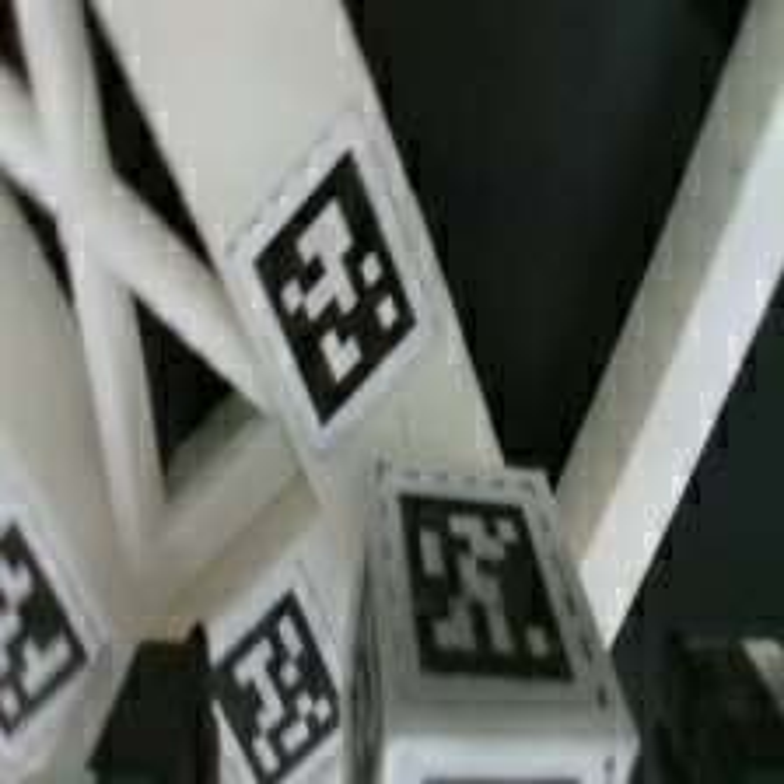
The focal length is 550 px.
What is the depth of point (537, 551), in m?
0.082
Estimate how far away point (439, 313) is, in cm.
9.5
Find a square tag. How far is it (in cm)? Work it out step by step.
Location: (327, 267)
Edge pixels: (259, 315), (408, 254)
Size in the image = √((408 - 259)² + (315 - 254)²) = 161 px
Physical size ≈ 2.6 cm
Depth = focal length × physical size / size in the image = 550 × 2.6 / 161 = 8.9 cm
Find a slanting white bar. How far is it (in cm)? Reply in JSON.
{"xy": [715, 264], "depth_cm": 16.3}
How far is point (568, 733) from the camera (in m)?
0.067
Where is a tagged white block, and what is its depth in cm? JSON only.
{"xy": [481, 656], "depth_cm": 7.1}
